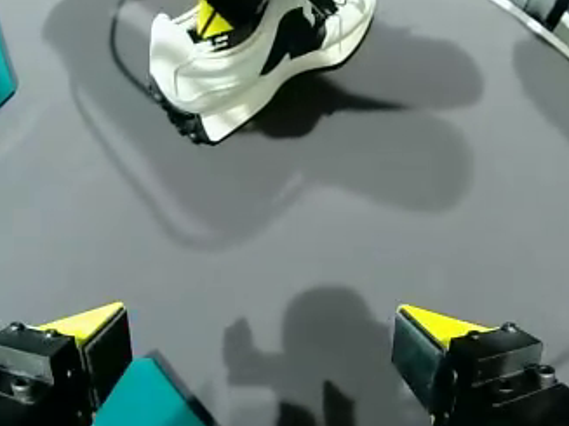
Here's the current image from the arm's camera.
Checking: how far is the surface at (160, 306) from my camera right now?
292 mm
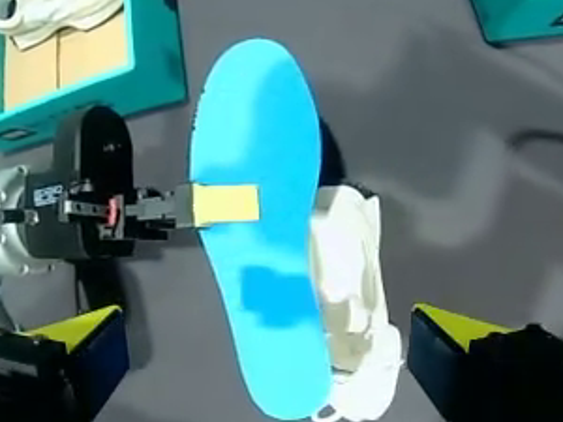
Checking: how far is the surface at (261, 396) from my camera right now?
253 mm
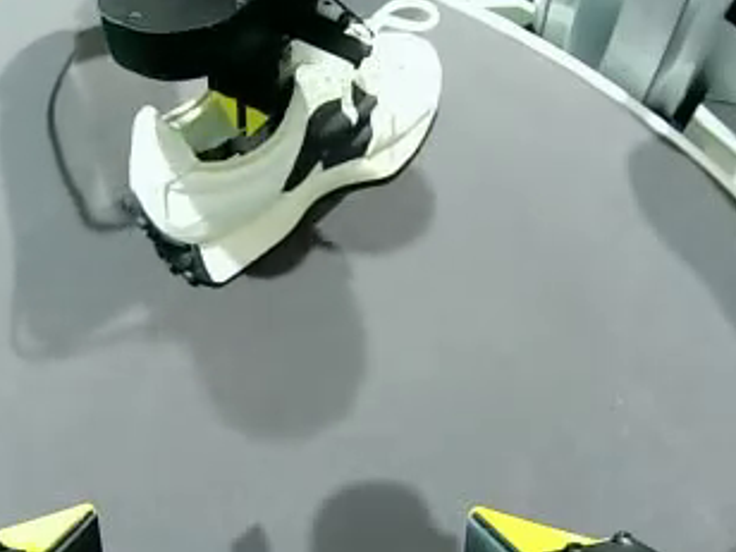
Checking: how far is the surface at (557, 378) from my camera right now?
320 mm
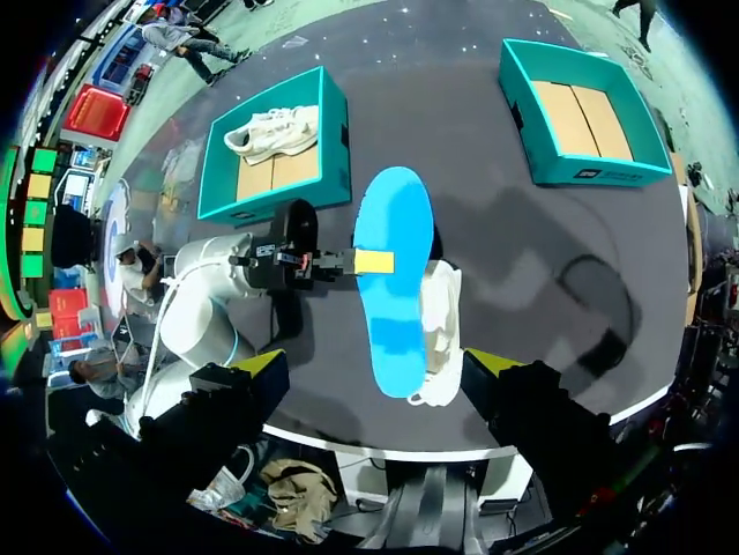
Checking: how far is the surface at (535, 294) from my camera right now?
413 mm
